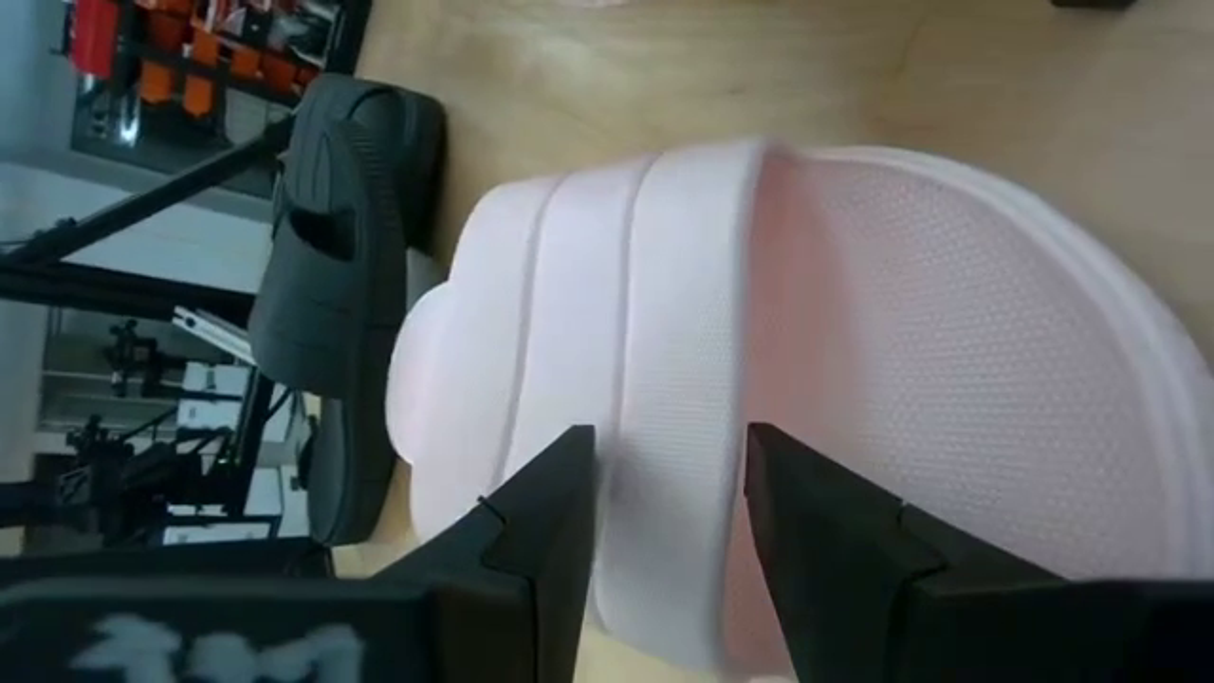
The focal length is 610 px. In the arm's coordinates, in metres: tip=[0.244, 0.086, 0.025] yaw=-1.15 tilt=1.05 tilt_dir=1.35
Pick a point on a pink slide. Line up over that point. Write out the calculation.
Pink slide: pixel (848, 295)
Where the gripper would land: (668, 448)
Error right in the image ~ 0.026 m
Error up in the image ~ 0.026 m
Image right, in the arm's axes = (cos(yaw), sin(yaw)) = (cos(-1.15), sin(-1.15)) = (0.408, -0.913)
Image up, in the arm's axes = (-sin(yaw), cos(yaw)) = (0.913, 0.408)
Move = error right * image right + error up * image up = 0.026 * (0.408, -0.913) + 0.026 * (0.913, 0.408) = (0.034, -0.013) m
Goal = tip + move = (0.244, 0.086) + (0.034, -0.013) = (0.278, 0.073) m
Length of the move = sqrt(0.034**2 + (-0.013)**2) = 0.036 m
Lined up already (within 0.02 m)? 0.036 >= 0.02, so no
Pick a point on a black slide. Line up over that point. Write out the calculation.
Black slide: pixel (355, 196)
Where the gripper would land: (668, 448)
Error right in the image ~ -0.207 m
Error up in the image ~ 0.122 m
Image right, in the arm's axes = (cos(yaw), sin(yaw)) = (cos(-1.15), sin(-1.15)) = (0.408, -0.913)
Image up, in the arm's axes = (-sin(yaw), cos(yaw)) = (0.913, 0.408)
Move = error right * image right + error up * image up = -0.207 * (0.408, -0.913) + 0.122 * (0.913, 0.408) = (0.027, 0.239) m
Goal = tip + move = (0.244, 0.086) + (0.027, 0.239) = (0.271, 0.325) m
Length of the move = sqrt(0.027**2 + 0.239**2) = 0.241 m
Lined up already (within 0.02 m)? 0.241 >= 0.02, so no
